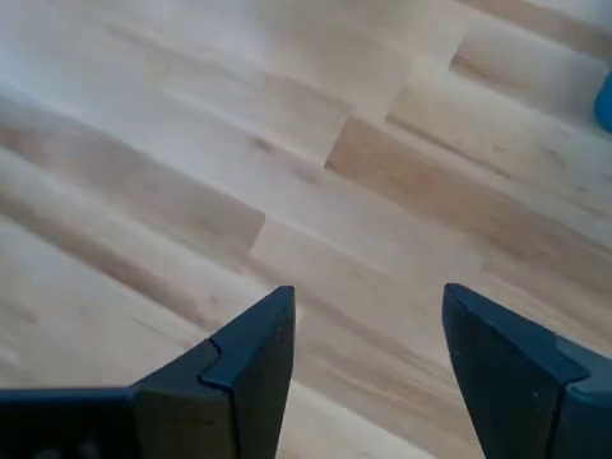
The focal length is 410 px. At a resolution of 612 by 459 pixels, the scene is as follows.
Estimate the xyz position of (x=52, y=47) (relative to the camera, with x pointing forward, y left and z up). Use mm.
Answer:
(310, 182, 131)

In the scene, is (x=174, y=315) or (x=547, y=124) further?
(x=174, y=315)

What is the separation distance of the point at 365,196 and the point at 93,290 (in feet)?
0.65

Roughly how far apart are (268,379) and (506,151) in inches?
9.17

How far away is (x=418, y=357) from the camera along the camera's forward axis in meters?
0.26

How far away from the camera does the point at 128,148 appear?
296 mm

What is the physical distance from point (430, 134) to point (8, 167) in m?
0.30

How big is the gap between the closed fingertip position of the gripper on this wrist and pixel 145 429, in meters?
0.08

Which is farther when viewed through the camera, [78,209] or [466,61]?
[78,209]

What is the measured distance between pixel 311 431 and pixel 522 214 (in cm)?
19.2

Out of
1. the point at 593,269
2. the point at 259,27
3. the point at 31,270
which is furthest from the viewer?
the point at 31,270

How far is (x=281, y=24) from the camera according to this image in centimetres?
28.0

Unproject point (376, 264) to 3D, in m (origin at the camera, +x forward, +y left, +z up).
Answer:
(0.263, -0.046, -0.022)

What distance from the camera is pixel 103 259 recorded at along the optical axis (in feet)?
0.97

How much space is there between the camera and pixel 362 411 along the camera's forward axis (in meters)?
0.26

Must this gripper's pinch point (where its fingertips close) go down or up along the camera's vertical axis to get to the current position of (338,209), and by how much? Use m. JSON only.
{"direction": "up", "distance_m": 0.032}

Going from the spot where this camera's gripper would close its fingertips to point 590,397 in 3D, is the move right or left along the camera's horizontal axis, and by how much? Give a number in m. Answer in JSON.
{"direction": "right", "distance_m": 0.020}

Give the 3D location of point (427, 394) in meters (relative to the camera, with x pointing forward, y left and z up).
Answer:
(0.254, -0.077, -0.104)

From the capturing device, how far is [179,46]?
0.959 feet

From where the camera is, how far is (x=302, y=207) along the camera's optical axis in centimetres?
27.3

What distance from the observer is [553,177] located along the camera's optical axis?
0.810ft

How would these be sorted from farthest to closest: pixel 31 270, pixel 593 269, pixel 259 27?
1. pixel 31 270
2. pixel 259 27
3. pixel 593 269

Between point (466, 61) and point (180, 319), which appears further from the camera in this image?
point (180, 319)

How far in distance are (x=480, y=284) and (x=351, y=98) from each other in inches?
5.72

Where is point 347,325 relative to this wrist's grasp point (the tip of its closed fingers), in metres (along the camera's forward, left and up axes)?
(0.156, -0.009, -0.043)

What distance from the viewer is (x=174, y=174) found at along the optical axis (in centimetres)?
28.9

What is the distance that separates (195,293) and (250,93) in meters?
0.14
